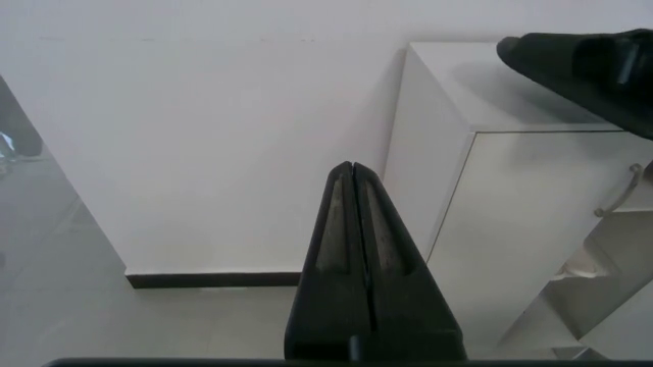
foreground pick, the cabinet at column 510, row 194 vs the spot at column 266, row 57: the cabinet at column 510, row 194
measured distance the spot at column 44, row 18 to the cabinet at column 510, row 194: 76cm
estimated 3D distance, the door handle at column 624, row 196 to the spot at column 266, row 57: 60cm
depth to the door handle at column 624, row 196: 47cm
